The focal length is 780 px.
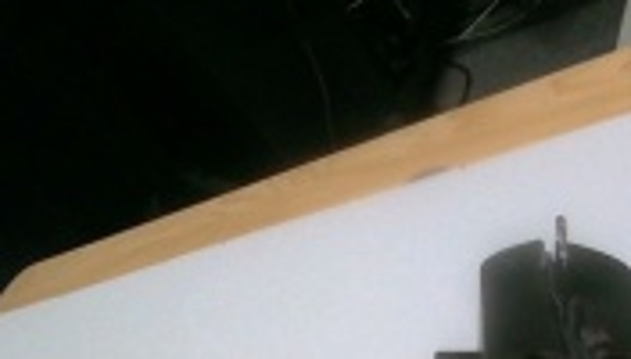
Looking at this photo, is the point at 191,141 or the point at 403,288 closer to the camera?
the point at 403,288

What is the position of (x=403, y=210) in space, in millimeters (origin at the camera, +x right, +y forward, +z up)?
(51, 447, -17)

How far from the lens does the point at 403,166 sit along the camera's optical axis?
525 mm

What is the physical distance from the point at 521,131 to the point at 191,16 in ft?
4.019

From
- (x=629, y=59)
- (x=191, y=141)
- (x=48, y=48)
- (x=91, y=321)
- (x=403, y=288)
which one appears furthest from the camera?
(x=191, y=141)

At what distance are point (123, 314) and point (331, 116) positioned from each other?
3.784 ft

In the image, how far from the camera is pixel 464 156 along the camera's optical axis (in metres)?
0.484

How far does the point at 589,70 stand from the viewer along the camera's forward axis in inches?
18.50

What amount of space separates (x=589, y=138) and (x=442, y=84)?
1615 millimetres

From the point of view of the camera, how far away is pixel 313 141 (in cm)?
174.4

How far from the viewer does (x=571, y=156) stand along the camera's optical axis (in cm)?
38.5

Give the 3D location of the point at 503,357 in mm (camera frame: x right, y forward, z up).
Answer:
(20, 80, -19)

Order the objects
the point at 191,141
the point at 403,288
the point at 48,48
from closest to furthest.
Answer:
1. the point at 403,288
2. the point at 48,48
3. the point at 191,141

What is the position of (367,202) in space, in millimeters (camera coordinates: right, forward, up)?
(33, 482, -14)

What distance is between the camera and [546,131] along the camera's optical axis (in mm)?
448

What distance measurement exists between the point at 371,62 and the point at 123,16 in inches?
19.47

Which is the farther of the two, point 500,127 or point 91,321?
point 91,321

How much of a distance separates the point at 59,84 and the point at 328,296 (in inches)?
51.26

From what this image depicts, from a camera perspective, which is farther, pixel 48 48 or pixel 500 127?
pixel 48 48

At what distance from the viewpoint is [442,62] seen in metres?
2.052

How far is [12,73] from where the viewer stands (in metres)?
1.641

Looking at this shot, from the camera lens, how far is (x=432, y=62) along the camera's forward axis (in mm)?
2021

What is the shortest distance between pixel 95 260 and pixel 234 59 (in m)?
0.950
